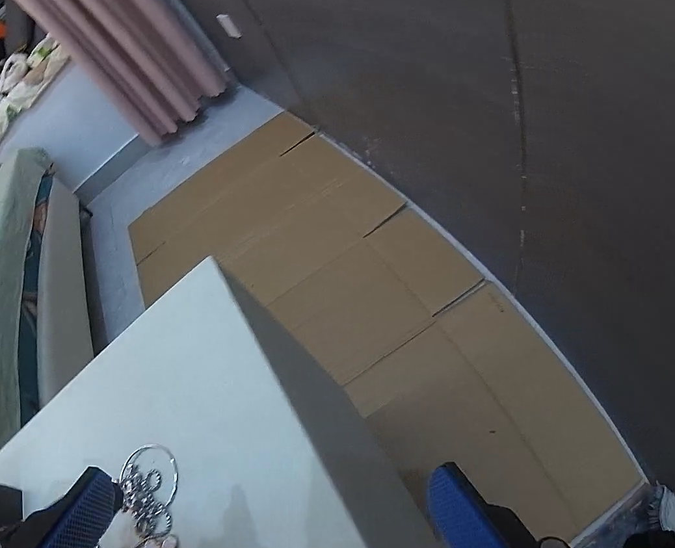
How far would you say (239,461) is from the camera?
0.21 meters

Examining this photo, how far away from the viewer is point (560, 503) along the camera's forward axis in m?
0.46

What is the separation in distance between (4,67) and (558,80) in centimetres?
200.9

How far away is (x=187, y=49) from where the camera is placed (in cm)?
130.3

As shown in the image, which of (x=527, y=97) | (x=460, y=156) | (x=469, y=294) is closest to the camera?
(x=527, y=97)

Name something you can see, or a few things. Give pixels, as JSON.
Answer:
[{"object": "chain", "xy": [147, 493]}]

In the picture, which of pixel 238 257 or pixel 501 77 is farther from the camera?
pixel 238 257

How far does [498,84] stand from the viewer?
0.40m

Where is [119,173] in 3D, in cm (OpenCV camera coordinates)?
(-93.5, -49.2, 156.3)

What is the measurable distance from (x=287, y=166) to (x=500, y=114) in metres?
0.78

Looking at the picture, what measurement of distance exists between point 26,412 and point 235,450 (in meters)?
0.56

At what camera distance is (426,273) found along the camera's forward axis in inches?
30.39

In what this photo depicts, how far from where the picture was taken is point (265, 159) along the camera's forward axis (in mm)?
1184

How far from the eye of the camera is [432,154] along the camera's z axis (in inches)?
25.96

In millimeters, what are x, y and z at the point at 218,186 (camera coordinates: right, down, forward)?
(-357, -283, 1194)

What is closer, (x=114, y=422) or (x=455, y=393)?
(x=114, y=422)

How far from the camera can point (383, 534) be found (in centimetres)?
19.0

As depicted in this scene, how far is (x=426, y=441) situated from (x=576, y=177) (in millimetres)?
449
